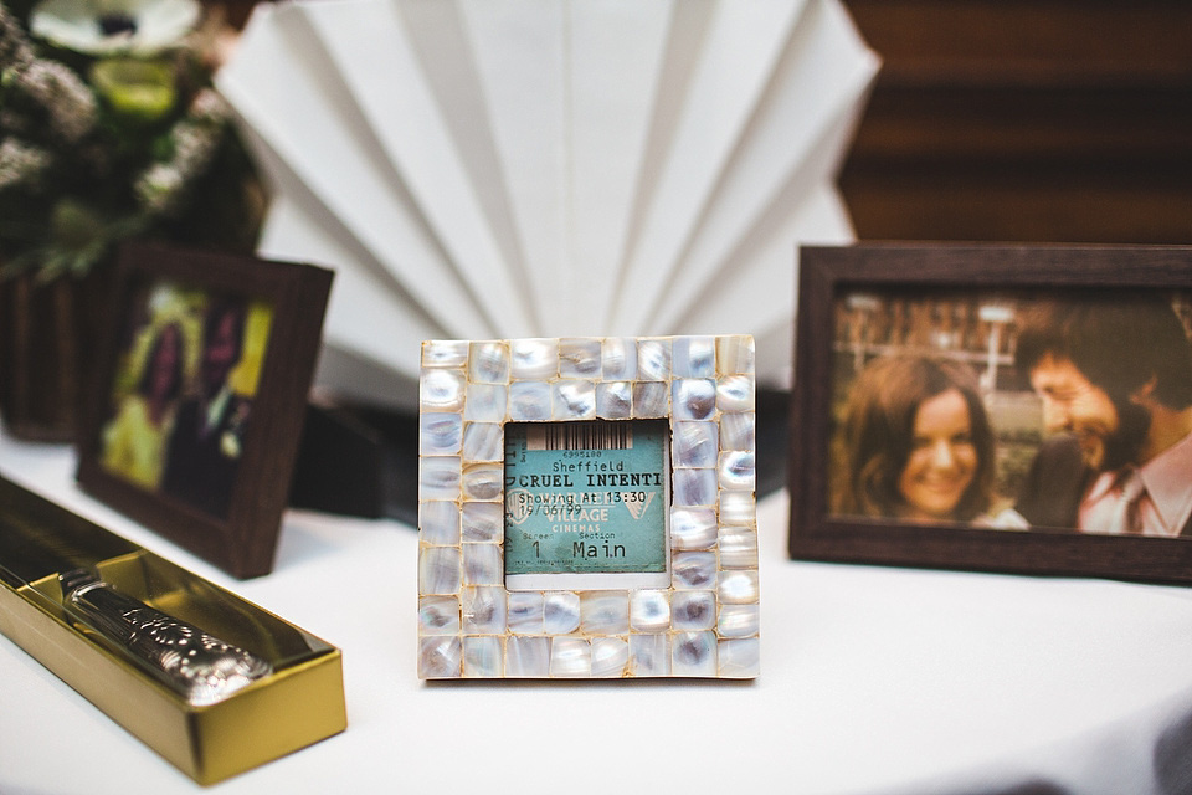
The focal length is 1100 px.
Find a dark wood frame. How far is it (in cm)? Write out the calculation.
Position in the image: (267, 417)
Opposite edges: (207, 559), (235, 256)
Size in the image = √((235 - 207)² + (559 - 256)²) = 304 px
Actual size ≈ 14.2 cm
Depth = focal length · actual size / size in the image = 1100 · 14.2 / 304 = 51.4 cm
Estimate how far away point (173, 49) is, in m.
0.695
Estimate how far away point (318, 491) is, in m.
0.616
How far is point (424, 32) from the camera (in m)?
0.609
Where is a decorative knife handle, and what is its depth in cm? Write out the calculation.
Position in the image: (163, 641)
Opposite edges: (58, 579), (245, 686)
Size in the image = √((245 - 58)² + (686 - 579)²) = 215 px
Actual size ≈ 7.7 cm
Depth = focal length · actual size / size in the image = 1100 · 7.7 / 215 = 39.4 cm
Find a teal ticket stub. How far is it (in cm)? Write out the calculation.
Position in the image: (586, 497)
Opposite edges: (505, 516), (669, 477)
Size in the image = √((669 - 505)² + (516 - 477)²) = 169 px
Actual size ≈ 6.7 cm
Depth = focal length · actual size / size in the image = 1100 · 6.7 / 169 = 43.6 cm
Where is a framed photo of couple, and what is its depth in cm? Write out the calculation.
Position in the image: (203, 396)
Opposite edges: (190, 548), (217, 255)
Size in the image = √((217 - 190)² + (548 - 255)²) = 294 px
Actual size ≈ 14.8 cm
Depth = focal length · actual size / size in the image = 1100 · 14.8 / 294 = 55.4 cm
